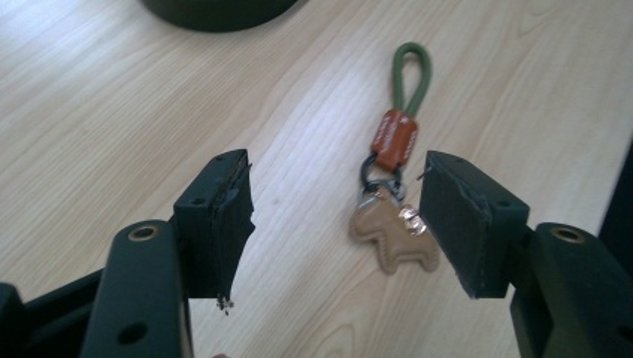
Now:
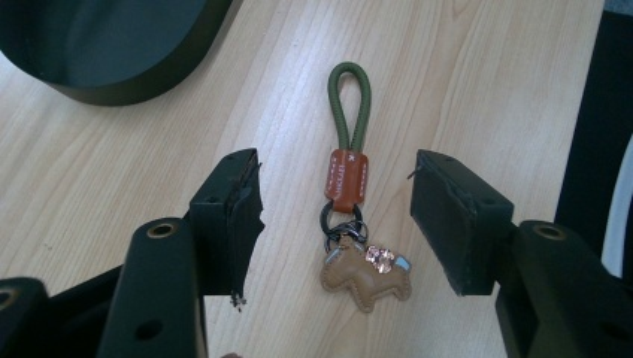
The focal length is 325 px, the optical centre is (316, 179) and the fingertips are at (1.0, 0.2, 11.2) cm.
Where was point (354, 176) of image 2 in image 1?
[402, 140]
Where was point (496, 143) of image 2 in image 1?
[545, 149]
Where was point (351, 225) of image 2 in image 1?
[390, 183]
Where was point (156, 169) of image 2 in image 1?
[211, 89]
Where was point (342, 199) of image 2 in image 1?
[387, 154]
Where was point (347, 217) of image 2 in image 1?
[387, 174]
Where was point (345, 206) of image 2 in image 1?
[388, 163]
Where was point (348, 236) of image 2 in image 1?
[386, 189]
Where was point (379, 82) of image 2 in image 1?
[440, 70]
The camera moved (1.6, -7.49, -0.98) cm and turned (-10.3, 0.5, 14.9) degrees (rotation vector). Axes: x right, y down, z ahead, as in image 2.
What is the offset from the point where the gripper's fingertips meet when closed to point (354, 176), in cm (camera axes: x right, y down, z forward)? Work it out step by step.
In image 1: (402, 140)
Lens distortion: small
Corrected for the turn = (402, 140) rotated by (10.3, -0.5, -14.9) degrees = (382, 58)
Disparity in y = 58 − 176 = -118 px
Pixels from centre = 58 − 179 = -121 px
Depth = (focal length × move down − pixels from centre × move ahead) ÷ disparity = (325 × (-7.49) − (-121) × (-0.98)) ÷ (-118) = (-2434.25 − 118.58) ÷ (-118) = -2552.83 ÷ (-118) = 21.6 cm
Right of the camera = (x − centre x) × depth ÷ focal length = (354 − 316) × 21.6 ÷ 325 = 2.5 cm
Down from the camera = (y − centre y) × depth ÷ focal length = (176 − 179) × 21.6 ÷ 325 = -0.2 cm
From the fingertips = (right, down, depth) − fingertips = (2.5, -0.2, 21.6) − (1.0, 0.2, 11.2) = (1.5, -0.4, 10.4) cm
If I closed now, would that point be between the fingertips? no
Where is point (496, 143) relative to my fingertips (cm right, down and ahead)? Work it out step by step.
In image 1: (545, 149)
Lens distortion: small
Corrected for the turn = (545, 149) rotated by (10.3, -0.5, -14.9) degrees = (528, 28)
Disparity in y = 28 − 143 = -115 px
Pixels from centre = 28 − 179 = -151 px
Depth = (focal length × move down − pixels from centre × move ahead) ÷ disparity = (325 × (-7.49) − (-151) × (-0.98)) ÷ (-115) = (-2434.25 − 147.98) ÷ (-115) = -2582.23 ÷ (-115) = 22.5 cm
Right of the camera = (x − centre x) × depth ÷ focal length = (496 − 316) × 22.5 ÷ 325 = 12.5 cm
Down from the camera = (y − centre y) × depth ÷ focal length = (143 − 179) × 22.5 ÷ 325 = -2.5 cm
From the fingertips = (right, down, depth) − fingertips = (12.5, -2.5, 22.5) − (1.0, 0.2, 11.2) = (11.5, -2.7, 11.3) cm
If I closed now, would that point be between the fingertips? no
